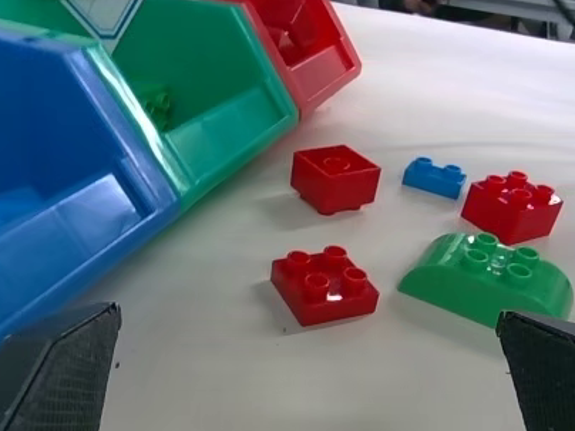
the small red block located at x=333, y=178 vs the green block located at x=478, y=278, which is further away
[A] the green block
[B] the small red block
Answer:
B
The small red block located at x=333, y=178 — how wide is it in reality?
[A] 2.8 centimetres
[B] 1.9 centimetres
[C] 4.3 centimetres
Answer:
C
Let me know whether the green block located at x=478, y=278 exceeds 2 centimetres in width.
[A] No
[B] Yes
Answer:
B
